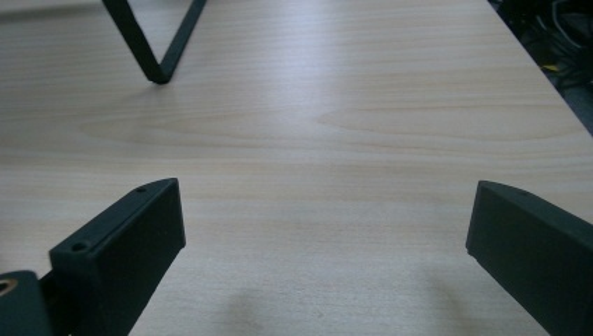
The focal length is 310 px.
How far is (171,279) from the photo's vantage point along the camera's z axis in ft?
0.555

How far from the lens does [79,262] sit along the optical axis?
0.057 meters

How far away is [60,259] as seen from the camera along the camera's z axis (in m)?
0.057

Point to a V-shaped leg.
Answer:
(141, 51)
